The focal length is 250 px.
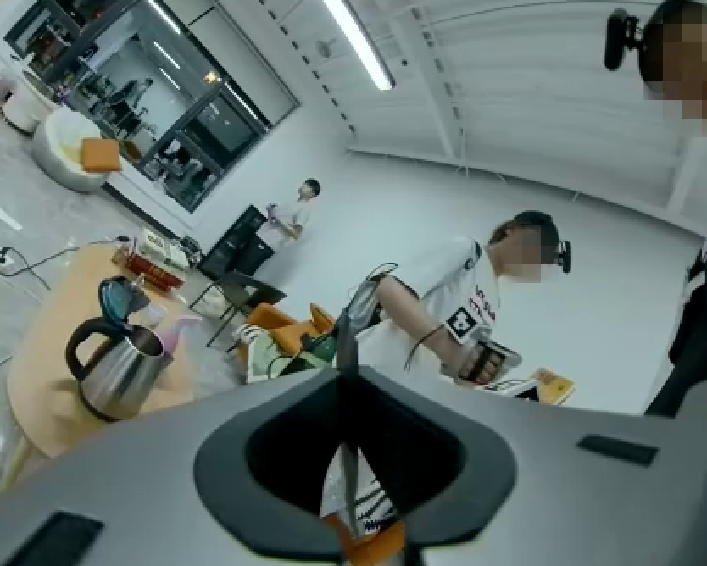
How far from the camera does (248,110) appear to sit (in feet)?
9.16

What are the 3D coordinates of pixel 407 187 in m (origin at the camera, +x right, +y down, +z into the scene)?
(0.604, -1.047, 2.649)

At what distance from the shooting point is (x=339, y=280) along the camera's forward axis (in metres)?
2.56

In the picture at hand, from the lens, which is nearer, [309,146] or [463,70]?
[463,70]

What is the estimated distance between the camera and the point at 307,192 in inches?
105.30

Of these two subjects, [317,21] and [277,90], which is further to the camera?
[277,90]

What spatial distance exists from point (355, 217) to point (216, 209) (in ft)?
6.06

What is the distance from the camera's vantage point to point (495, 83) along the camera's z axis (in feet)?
4.83

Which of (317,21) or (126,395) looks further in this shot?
(317,21)

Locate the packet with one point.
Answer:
(353, 314)

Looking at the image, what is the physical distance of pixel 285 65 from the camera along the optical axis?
2.50m

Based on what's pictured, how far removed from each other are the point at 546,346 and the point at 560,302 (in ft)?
1.03

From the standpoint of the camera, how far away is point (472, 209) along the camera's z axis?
211.8 centimetres

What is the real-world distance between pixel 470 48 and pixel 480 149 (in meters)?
1.00

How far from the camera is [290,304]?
2.77m

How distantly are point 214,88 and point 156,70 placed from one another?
37.32 inches

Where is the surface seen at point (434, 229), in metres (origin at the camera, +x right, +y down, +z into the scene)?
(0.746, -0.479, 2.240)

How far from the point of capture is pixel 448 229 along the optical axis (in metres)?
2.17
